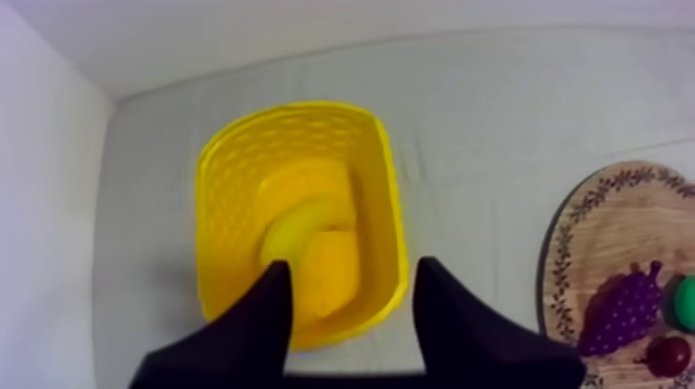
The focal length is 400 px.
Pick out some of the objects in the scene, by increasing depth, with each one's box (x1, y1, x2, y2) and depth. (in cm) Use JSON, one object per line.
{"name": "red toy cherry", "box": [645, 337, 691, 378], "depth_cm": 32.4}
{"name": "purple toy grapes", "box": [578, 261, 662, 357], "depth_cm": 34.3}
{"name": "round wooden board", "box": [540, 161, 695, 389], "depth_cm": 41.7}
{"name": "yellow plastic basket", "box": [195, 101, 407, 350], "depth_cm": 47.4}

